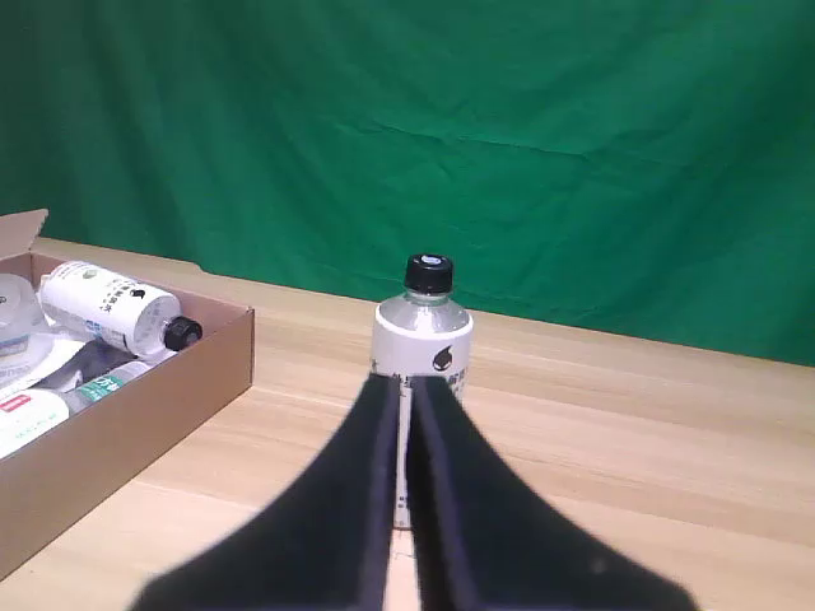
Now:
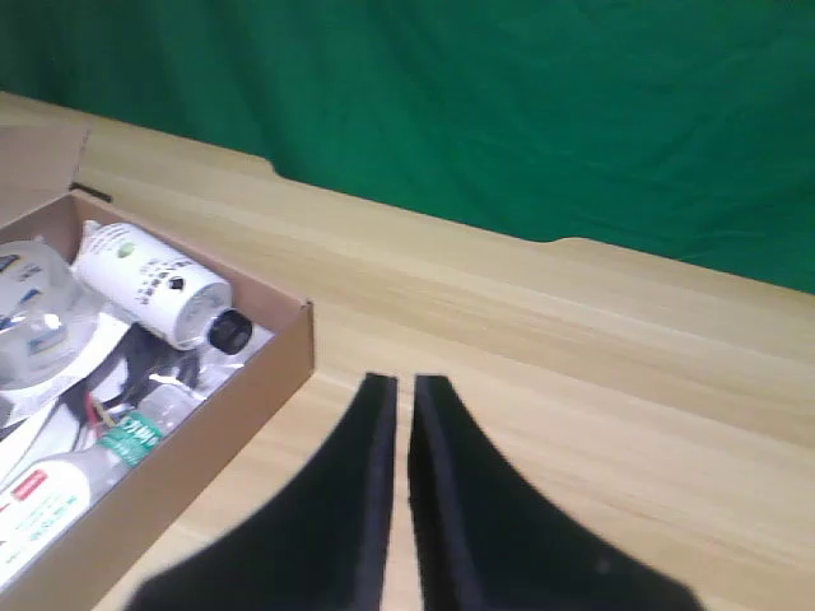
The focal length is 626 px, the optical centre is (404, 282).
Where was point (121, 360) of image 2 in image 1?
[76, 369]
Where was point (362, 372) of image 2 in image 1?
[294, 385]
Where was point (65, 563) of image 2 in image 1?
[46, 460]
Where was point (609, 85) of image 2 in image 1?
[477, 220]
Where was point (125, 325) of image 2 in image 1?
[80, 343]
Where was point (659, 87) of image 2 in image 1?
[514, 219]
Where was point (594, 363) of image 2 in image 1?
[487, 375]
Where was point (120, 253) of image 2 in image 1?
[85, 276]
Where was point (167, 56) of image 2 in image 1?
[92, 216]
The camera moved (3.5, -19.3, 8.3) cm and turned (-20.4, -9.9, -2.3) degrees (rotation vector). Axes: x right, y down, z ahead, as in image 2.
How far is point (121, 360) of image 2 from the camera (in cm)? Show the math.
Same point in image 1: (76, 369)
Lens distortion: small
Without the rotation = (76, 369) rotated by (20.4, 9.9, 2.3) degrees = (201, 134)
Shift in y = 134 − 360 = -226 px
Pixels from centre = 134 − 282 = -148 px
Depth = (focal length × move down − pixels from centre × move ahead) ÷ shift = (626 × (-19.3) − (-148) × 8.3) ÷ (-226) = (-12081.8 − (-1228.4)) ÷ (-226) = -10853.4 ÷ (-226) = 48.0 cm
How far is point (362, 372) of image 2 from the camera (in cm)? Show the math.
Same point in image 1: (294, 385)
Lens distortion: small
Without the rotation = (294, 385) rotated by (20.4, 9.9, 2.3) degrees = (405, 157)
Shift in y = 157 − 372 = -215 px
Pixels from centre = 157 − 282 = -125 px
Depth = (focal length × move down − pixels from centre × move ahead) ÷ shift = (626 × (-19.3) − (-125) × 8.3) ÷ (-215) = (-12081.8 − (-1037.5)) ÷ (-215) = -11044.3 ÷ (-215) = 51.4 cm
